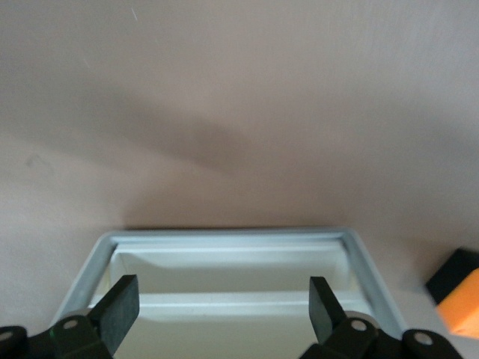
The approach-axis offset between the TCP and the white drawer at 224,241 is 15.3 cm.
